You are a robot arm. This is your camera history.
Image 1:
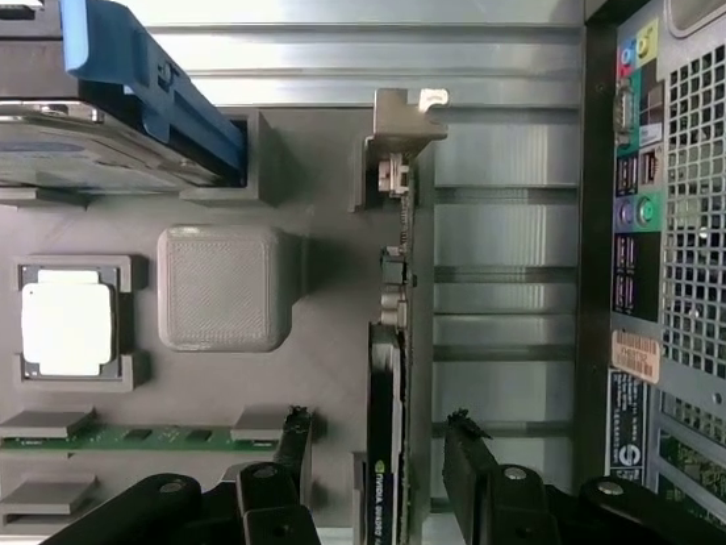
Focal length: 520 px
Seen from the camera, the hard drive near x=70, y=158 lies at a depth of fifteen centimetres.
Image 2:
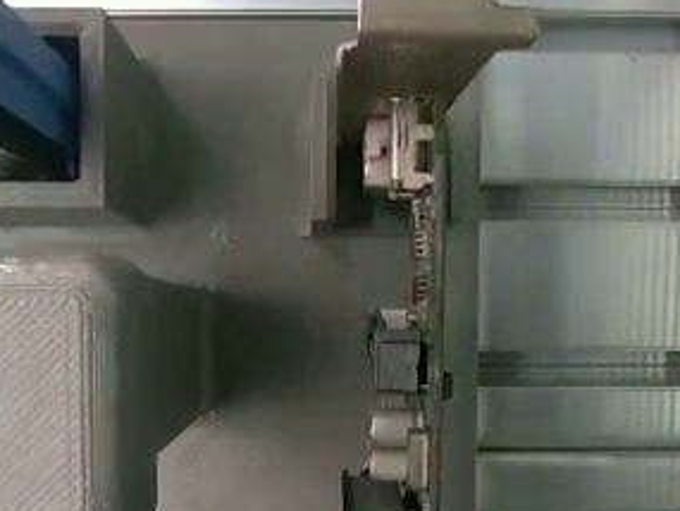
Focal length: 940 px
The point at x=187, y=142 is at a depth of twenty-two centimetres.
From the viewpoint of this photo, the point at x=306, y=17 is twenty-three centimetres away.
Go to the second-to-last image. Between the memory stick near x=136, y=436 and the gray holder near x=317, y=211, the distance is fourteen centimetres.
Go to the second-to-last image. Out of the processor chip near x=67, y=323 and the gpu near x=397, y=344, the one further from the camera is the processor chip.
